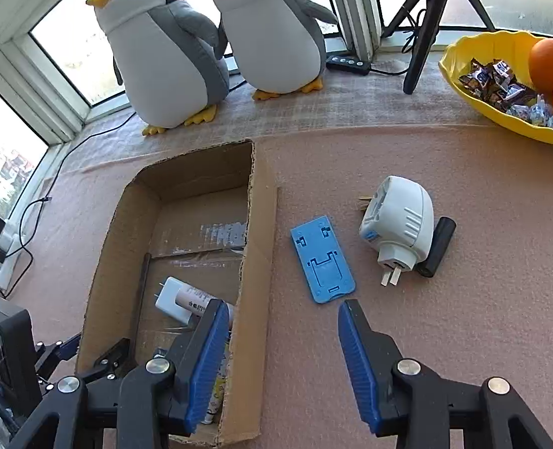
What's the length of the vector from the blue phone stand seen at (320,262) to the cardboard box seen at (254,240)? Use inches. Format: JSON Answer: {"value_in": 2.5}
Depth estimate for the cardboard box seen at (254,240), please. Use inches. Format: JSON Answer: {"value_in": 9.5}
Using depth, how far is the black cylinder seen at (437,247) from the white plug adapter seen at (399,224)? Use inches. Format: JSON Answer: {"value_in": 1.9}
Tell me the distance from the camera to the tripod seen at (430,8). Use inches. Format: JSON Answer: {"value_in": 10.2}
Let me know the depth of the blue phone stand seen at (320,262). Use inches. Format: JSON Answer: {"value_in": 10.5}
Estimate the distance from the camera to the white plug adapter seen at (399,224). Use inches. Format: JSON Answer: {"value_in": 8.2}
What's the range from the camera to pixel (207,432)? Use inches. Format: JSON Answer: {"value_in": 7.8}
Which is farther out, pixel (421,214) or pixel (189,343)? Format: JSON Answer: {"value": "pixel (421,214)"}
